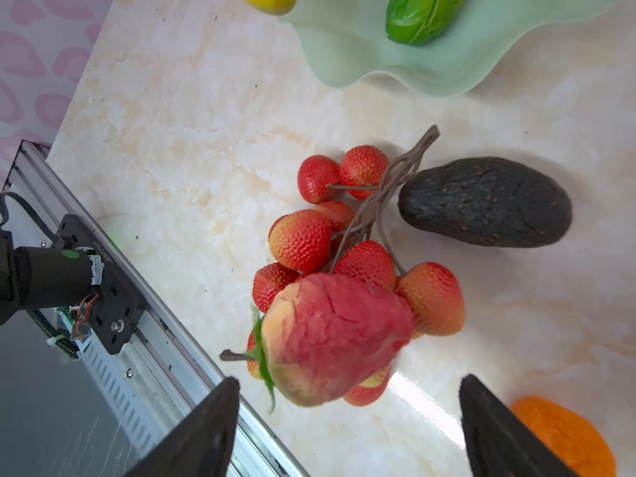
Camera stays still; the dark avocado moves. Right or left to be horizontally centred? Left
In the image, should the dark avocado move up or down to reach the fruit bowl at (350, 50)? Up
Compared with the dark avocado, which side is the fruit bowl at (350, 50) on in the image, left or right? Left
